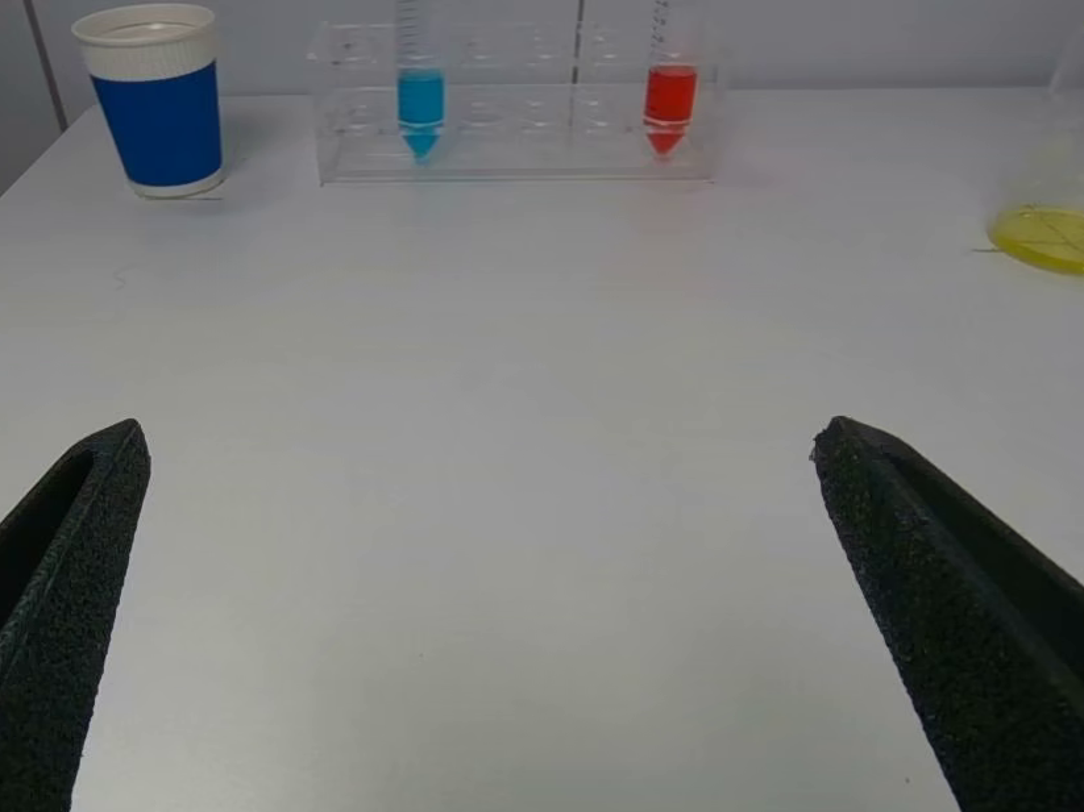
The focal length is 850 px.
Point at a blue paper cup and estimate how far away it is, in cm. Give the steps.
Pixel: (150, 44)
Edges: (101, 105), (217, 95)
Size in pixels = sqrt((217 - 101)**2 + (105 - 95)**2) = 116 px
Actual size ~ 6.4 cm
Distance from the camera = focal length * actual size / size in pixels = 850 * 6.4 / 116 = 46.9 cm
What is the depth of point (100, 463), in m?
0.104
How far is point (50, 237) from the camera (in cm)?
47.7
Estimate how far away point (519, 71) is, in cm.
65.1
